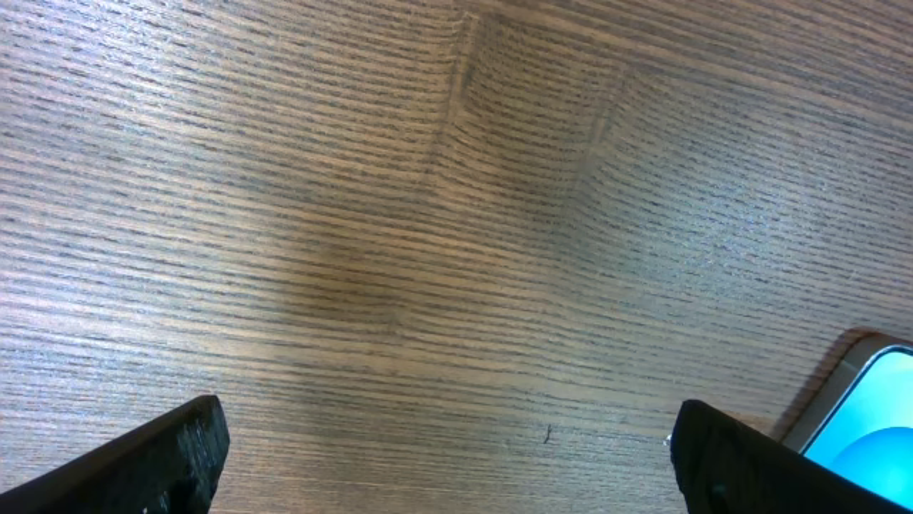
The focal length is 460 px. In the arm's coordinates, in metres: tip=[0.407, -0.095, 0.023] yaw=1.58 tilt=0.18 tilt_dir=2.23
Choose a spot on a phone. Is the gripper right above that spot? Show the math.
Phone: at (850, 433)
Spot straight below the gripper: (435, 336)
Error right in the picture ≈ 0.141 m
Error up in the picture ≈ -0.042 m
Picture right, in the arm's axes = (cos(yaw), sin(yaw)) = (cos(1.58), sin(1.58)) = (-0.009, 1.000)
Picture up, in the arm's axes = (-sin(yaw), cos(yaw)) = (-1.000, -0.009)
Move = error right × picture right + error up × picture up = 0.141 × (-0.009, 1.000) + (-0.042) × (-1.000, -0.009) = (0.041, 0.141) m
Goal = tip + move = (0.407, -0.095) + (0.041, 0.141) = (0.448, 0.046) m
Distance to move = √(0.041² + 0.141²) = 0.147 m
Lined up (within 0.02 m)? 0.147 ≥ 0.02, so no
